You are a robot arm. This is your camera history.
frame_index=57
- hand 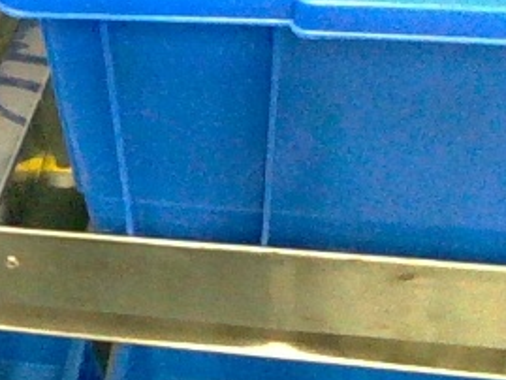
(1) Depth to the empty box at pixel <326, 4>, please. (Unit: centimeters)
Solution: Roughly 25.1 cm
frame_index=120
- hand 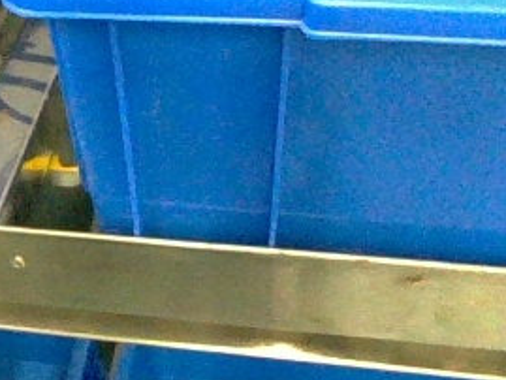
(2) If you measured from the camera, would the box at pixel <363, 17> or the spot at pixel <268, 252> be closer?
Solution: The box at pixel <363, 17>
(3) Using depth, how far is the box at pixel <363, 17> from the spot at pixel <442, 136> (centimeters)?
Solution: Roughly 7.8 cm
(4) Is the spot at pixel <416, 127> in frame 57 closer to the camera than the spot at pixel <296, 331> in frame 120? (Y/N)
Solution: Y
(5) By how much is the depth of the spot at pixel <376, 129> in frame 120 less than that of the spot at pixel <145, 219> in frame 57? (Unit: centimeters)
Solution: 6.3 cm
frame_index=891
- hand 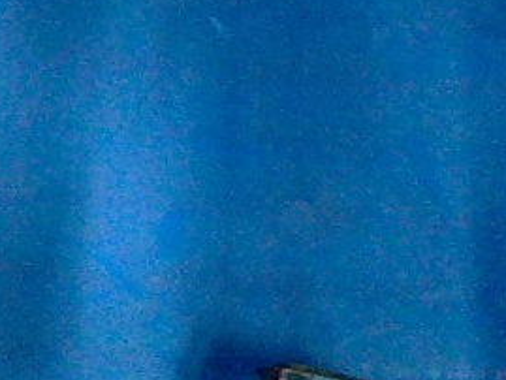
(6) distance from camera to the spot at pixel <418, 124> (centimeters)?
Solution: Roughly 25.4 cm
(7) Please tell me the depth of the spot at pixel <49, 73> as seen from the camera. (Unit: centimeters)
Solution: Roughly 22.5 cm
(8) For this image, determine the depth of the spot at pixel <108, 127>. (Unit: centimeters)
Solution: Roughly 22.6 cm
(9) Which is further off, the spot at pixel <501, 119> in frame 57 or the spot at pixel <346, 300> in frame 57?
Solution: The spot at pixel <346, 300> in frame 57
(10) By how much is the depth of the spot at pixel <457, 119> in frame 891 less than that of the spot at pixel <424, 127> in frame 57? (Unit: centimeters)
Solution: 4.9 cm
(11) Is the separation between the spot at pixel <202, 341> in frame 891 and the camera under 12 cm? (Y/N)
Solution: N
